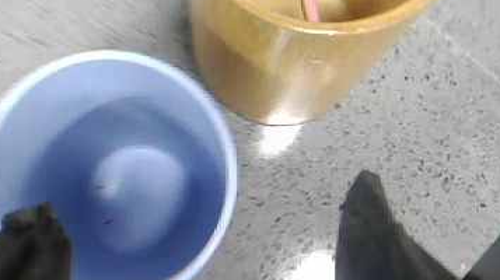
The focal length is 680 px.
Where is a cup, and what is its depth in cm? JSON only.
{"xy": [109, 135], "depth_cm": 30.2}
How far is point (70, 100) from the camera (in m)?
0.239
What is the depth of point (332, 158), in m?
0.314
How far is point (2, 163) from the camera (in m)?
0.219
